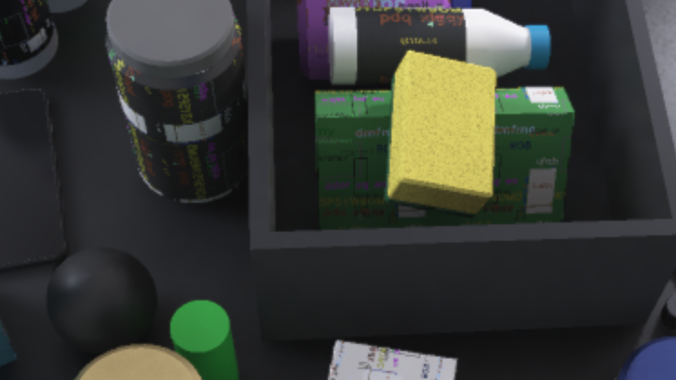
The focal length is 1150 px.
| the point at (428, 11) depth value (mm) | 775 |
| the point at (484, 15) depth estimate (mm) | 775 |
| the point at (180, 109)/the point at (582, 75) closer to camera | point at (180, 109) |
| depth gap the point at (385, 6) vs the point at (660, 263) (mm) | 118 |
